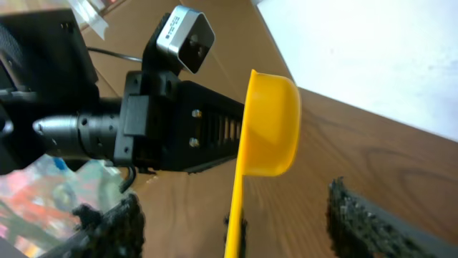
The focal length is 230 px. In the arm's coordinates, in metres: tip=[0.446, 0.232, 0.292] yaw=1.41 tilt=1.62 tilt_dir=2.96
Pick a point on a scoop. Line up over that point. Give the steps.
Scoop: at (269, 137)
Where the gripper would land: below the image
Gap right in the image ≈ 0.028 m
Gap up in the image ≈ 0.040 m
Image right, in the arm's axes = (cos(yaw), sin(yaw)) = (cos(1.41), sin(1.41)) = (0.160, 0.987)
Image up, in the arm's axes = (-sin(yaw), cos(yaw)) = (-0.987, 0.160)
Move = gap right × image right + gap up × image up = 0.028 × (0.160, 0.987) + 0.040 × (-0.987, 0.160) = (-0.035, 0.034) m
New position = tip + move = (0.446, 0.232) + (-0.035, 0.034) = (0.411, 0.266) m
Distance to move = √((-0.035)² + 0.034²) = 0.049 m
Lined up to begin with (within 0.02 m)? 0.049 ≥ 0.02, so no
